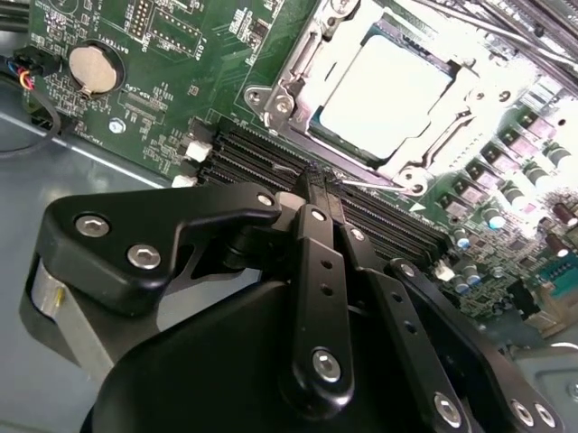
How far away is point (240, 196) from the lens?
0.352ft

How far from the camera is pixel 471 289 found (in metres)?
0.228

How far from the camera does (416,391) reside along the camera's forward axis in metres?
0.065

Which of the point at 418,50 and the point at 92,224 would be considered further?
the point at 418,50

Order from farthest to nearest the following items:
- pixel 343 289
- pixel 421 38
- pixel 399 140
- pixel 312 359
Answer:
pixel 399 140, pixel 421 38, pixel 343 289, pixel 312 359

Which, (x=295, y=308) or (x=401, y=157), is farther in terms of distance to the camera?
(x=401, y=157)

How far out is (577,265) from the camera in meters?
0.202

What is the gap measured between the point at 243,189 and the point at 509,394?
0.282 feet

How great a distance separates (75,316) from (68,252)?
0.013 m

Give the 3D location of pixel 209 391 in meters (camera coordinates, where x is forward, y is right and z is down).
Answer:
(0.057, -0.012, 0.028)

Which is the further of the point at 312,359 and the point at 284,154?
the point at 284,154

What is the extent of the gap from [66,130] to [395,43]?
0.498ft

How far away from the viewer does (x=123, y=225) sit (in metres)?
0.076

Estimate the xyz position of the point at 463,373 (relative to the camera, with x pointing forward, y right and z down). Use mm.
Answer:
(91, 45, 41)

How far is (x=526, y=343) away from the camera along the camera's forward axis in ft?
0.700

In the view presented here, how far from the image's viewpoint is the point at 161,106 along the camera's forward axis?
167mm

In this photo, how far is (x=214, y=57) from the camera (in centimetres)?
15.2

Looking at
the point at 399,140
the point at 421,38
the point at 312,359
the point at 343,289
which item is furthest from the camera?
the point at 399,140

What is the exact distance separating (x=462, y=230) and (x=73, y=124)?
0.209 metres

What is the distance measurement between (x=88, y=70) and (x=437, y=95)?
14.8 cm

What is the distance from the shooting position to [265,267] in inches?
4.41

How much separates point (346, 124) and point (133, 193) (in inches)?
4.01

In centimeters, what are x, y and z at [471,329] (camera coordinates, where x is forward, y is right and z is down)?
(10.0, 5.2, 3.2)
